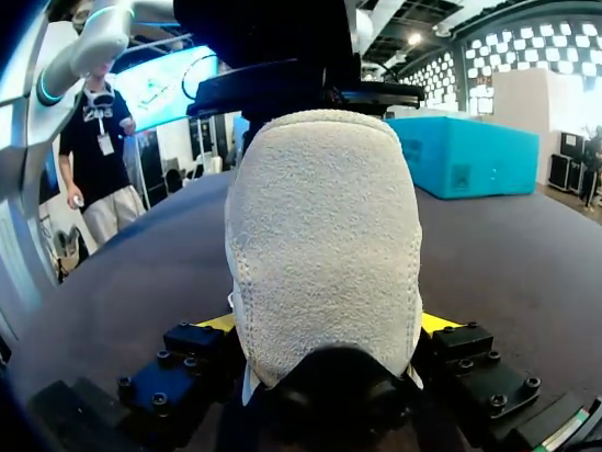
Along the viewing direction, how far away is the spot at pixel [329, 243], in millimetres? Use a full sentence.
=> The spot at pixel [329, 243] appears at a camera distance of 72 millimetres.
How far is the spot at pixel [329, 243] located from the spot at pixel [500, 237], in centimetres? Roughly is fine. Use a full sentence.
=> Measured in 3D, the distance from the spot at pixel [329, 243] to the spot at pixel [500, 237] is 26 centimetres.
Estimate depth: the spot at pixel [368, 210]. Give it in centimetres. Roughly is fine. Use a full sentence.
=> The camera is separated from the spot at pixel [368, 210] by 7 centimetres.
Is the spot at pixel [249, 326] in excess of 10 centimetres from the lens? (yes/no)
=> no
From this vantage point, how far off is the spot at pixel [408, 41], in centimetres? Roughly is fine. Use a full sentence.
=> Along the camera's viewing axis, the spot at pixel [408, 41] is 439 centimetres out.
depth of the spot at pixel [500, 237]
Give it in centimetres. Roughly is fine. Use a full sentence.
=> The camera is separated from the spot at pixel [500, 237] by 20 centimetres.
